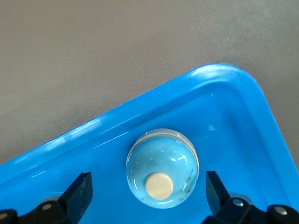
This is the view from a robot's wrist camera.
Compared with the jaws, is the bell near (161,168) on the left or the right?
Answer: right
